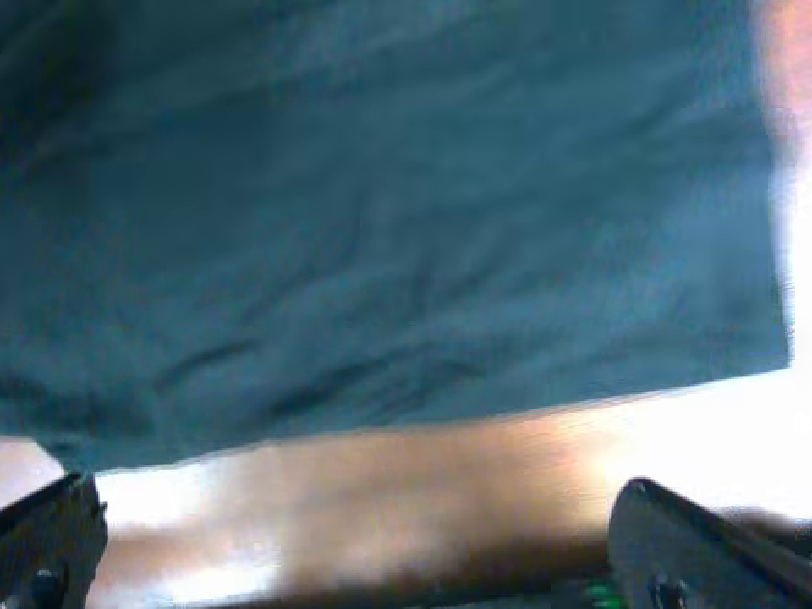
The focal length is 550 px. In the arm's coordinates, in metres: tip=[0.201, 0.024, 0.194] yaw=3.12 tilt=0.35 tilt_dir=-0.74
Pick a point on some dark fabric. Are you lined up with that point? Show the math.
Dark fabric: pixel (229, 222)
Spot straight below the gripper: (462, 294)
Gap right in the image ~ -0.134 m
Gap up in the image ~ 0.035 m
Image right, in the arm's axes = (cos(yaw), sin(yaw)) = (cos(3.12), sin(3.12)) = (-1.000, 0.022)
Image up, in the arm's axes = (-sin(yaw), cos(yaw)) = (-0.022, -1.000)
Move = gap right * image right + gap up * image up = -0.134 * (-1.000, 0.022) + 0.035 * (-0.022, -1.000) = (0.133, -0.038) m
Target = tip + move = (0.201, 0.024) + (0.133, -0.038) = (0.334, -0.014) m
Length of the move = sqrt(0.133**2 + (-0.038)**2) = 0.138 m
Lined up (within 0.02 m)? 0.138 >= 0.02, so no
